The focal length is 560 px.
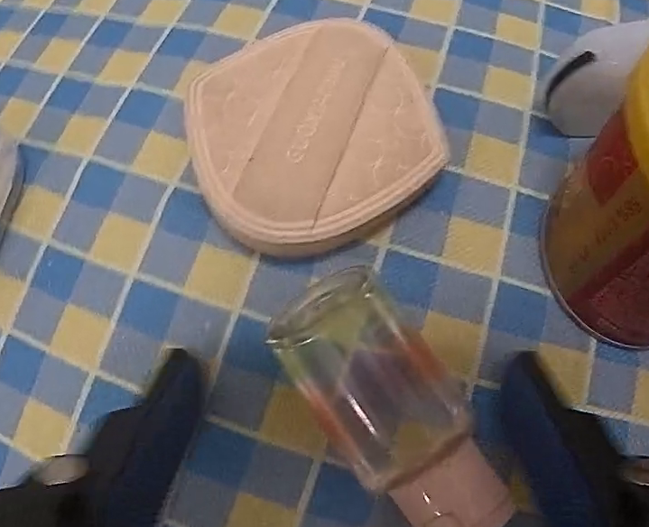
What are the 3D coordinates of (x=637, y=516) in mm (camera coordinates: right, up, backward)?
(46, -39, -67)

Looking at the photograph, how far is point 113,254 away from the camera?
0.138 metres

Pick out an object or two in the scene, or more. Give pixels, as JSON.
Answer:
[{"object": "clear bottle", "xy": [386, 426]}]

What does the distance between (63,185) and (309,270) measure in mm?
75

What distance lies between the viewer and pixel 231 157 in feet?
0.420

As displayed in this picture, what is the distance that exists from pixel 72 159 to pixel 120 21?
0.056m

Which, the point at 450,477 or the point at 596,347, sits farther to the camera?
the point at 596,347

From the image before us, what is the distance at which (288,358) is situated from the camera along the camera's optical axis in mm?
116

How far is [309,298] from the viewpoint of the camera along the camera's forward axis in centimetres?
12.6

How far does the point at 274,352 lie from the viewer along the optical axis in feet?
0.386

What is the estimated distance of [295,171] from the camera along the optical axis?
0.415 feet

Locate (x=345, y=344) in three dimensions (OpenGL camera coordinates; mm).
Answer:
(4, -17, -113)

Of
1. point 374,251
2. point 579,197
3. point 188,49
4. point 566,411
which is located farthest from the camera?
point 188,49

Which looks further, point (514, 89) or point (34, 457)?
point (514, 89)

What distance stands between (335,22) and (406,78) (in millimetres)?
27

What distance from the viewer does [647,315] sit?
0.348 ft

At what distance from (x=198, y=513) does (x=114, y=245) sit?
0.232 ft

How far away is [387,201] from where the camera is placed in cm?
12.5
